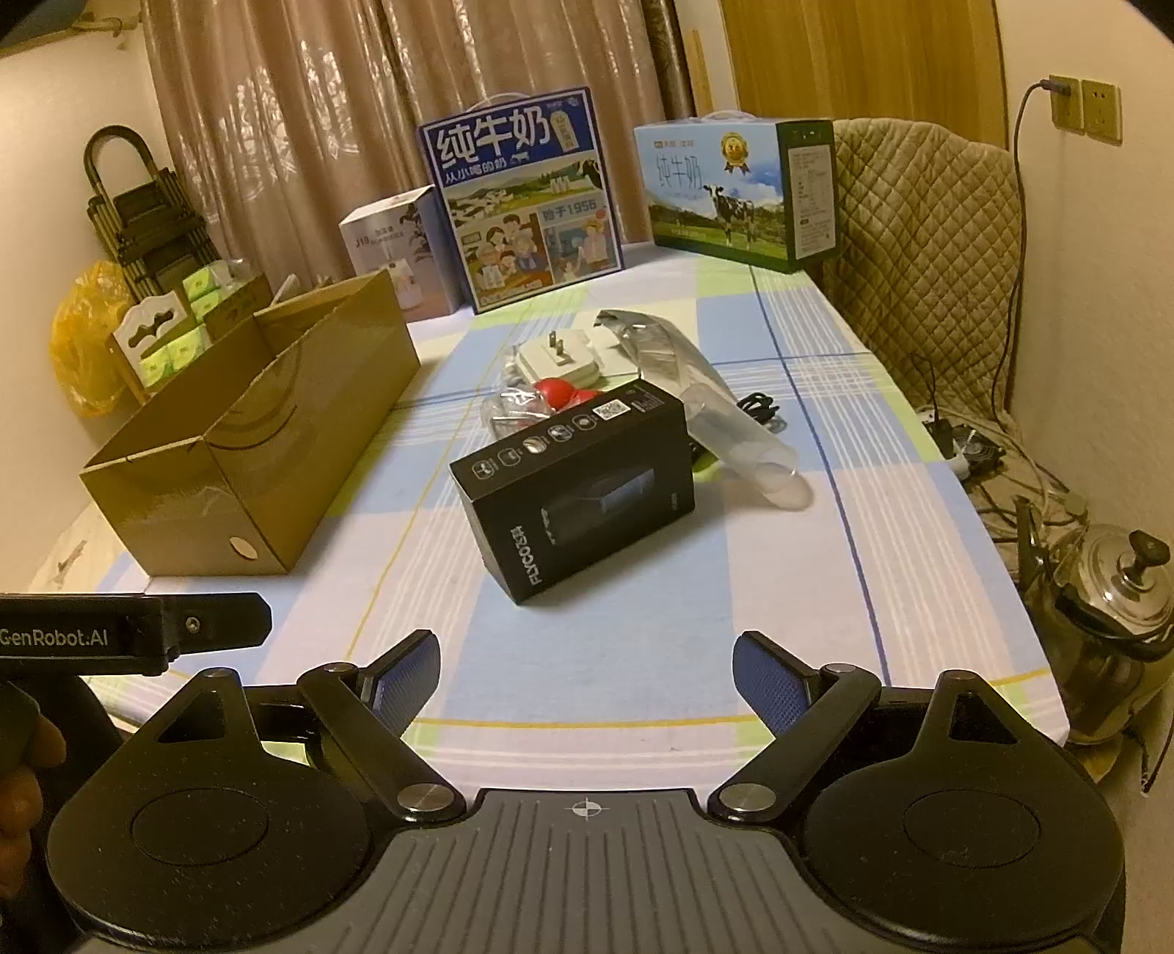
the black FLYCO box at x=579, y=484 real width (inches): 3.5
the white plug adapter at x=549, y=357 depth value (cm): 47.9
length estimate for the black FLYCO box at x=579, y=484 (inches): 5.2
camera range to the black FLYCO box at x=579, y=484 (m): 0.286
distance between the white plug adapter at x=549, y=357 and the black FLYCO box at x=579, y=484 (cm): 23.1
